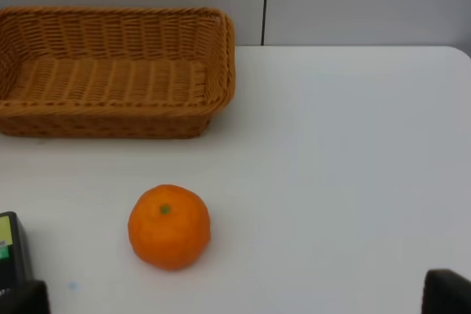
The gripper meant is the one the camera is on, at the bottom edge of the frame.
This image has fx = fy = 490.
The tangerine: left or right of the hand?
left

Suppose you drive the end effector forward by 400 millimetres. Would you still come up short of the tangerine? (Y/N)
N

